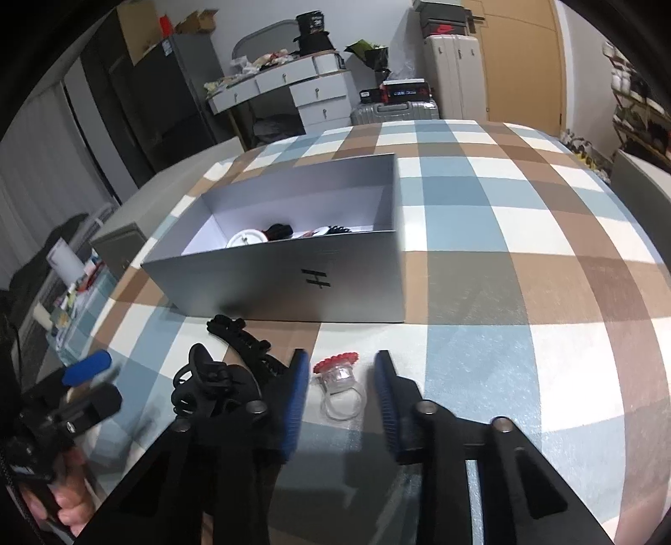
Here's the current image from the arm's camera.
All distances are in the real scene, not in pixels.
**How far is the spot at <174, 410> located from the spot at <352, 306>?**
About 118 mm

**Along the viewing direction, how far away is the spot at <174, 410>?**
About 109 mm

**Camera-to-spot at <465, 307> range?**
About 141 mm

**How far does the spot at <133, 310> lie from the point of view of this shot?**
About 227 mm

